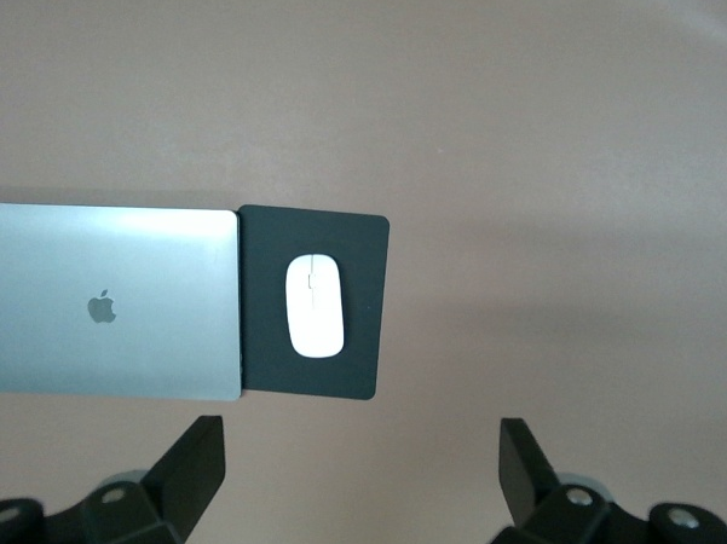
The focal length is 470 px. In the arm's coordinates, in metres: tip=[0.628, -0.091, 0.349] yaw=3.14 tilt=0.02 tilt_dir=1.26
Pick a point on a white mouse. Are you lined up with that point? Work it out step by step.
White mouse: at (312, 284)
Going straight down, the gripper lands at: (383, 288)
Error right in the picture ≈ -0.074 m
Error up in the picture ≈ 0.008 m
Picture right, in the arm's axes = (cos(yaw), sin(yaw)) = (cos(3.14), sin(3.14)) = (-1.000, 0.002)
Picture up, in the arm's axes = (-sin(yaw), cos(yaw)) = (-0.002, -1.000)
Move = error right * picture right + error up * picture up = -0.074 * (-1.000, 0.002) + 0.008 * (-0.002, -1.000) = (0.074, -0.008) m
Target = tip + move = (0.628, -0.091) + (0.074, -0.008) = (0.702, -0.099) m
Length of the move = sqrt(0.074^2 + (-0.008)^2) = 0.074 m
Lined up (within 0.02 m)? 0.074 >= 0.02, so no
